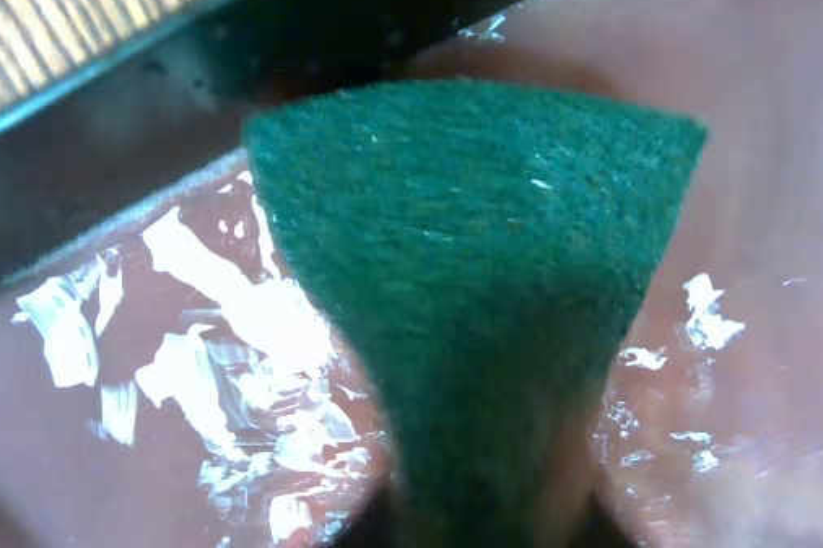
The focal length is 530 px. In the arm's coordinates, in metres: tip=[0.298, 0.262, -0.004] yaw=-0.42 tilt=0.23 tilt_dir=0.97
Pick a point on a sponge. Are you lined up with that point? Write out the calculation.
Sponge: pixel (472, 199)
Where the gripper would land: (478, 439)
Gap right in the image ≈ -0.002 m
Gap up in the image ≈ 0.046 m
Image right, in the arm's axes = (cos(yaw), sin(yaw)) = (cos(-0.42), sin(-0.42)) = (0.913, -0.408)
Image up, in the arm's axes = (-sin(yaw), cos(yaw)) = (0.408, 0.913)
Move = gap right · image right + gap up · image up = -0.002 · (0.913, -0.408) + 0.046 · (0.408, 0.913) = (0.017, 0.043) m
New position = tip + move = (0.298, 0.262) + (0.017, 0.043) = (0.315, 0.305) m
Length of the move = √(0.017² + 0.043²) = 0.046 m
Lined up (within 0.02 m)? 0.046 ≥ 0.02, so no
